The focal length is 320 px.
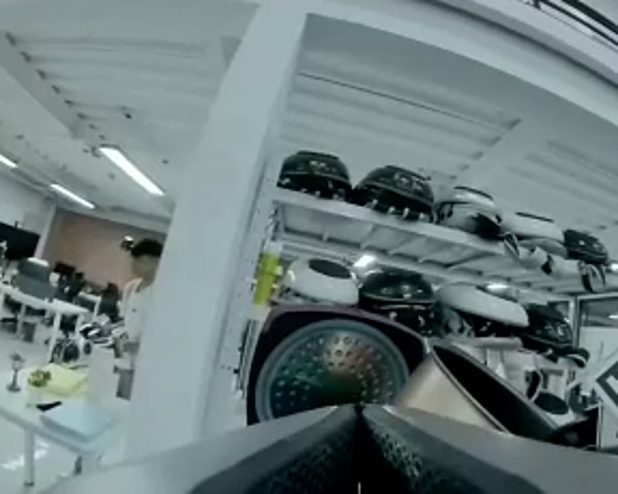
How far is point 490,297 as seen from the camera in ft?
3.69

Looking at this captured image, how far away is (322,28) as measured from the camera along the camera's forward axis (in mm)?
1297

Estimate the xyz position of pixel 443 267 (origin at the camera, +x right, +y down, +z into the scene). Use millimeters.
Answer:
(761, 117, 1739)

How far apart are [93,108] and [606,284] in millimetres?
4356

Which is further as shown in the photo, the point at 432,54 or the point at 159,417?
the point at 432,54

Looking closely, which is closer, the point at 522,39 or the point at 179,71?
the point at 522,39

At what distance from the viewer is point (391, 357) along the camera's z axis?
0.46 meters

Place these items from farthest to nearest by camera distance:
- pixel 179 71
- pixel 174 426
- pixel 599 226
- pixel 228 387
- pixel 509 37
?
pixel 599 226 → pixel 179 71 → pixel 509 37 → pixel 228 387 → pixel 174 426

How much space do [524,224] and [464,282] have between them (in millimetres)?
606

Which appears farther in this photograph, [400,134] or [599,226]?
[599,226]

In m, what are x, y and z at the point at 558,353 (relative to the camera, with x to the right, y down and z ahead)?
(1.014, 0.444, 1.058)

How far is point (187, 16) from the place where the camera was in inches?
54.45

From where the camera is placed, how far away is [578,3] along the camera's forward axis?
1.62m

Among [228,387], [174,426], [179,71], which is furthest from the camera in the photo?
[179,71]

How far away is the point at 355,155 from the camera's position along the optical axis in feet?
9.54

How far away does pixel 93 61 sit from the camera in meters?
2.23

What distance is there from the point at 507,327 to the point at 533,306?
327 millimetres

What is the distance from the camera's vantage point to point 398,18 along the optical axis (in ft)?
4.05

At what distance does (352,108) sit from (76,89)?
103.89 inches

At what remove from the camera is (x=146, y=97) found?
2.65 metres

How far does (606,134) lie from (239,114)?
1897 millimetres

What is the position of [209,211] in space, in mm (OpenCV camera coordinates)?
(-318, -112, 1025)

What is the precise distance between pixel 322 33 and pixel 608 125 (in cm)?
156.5
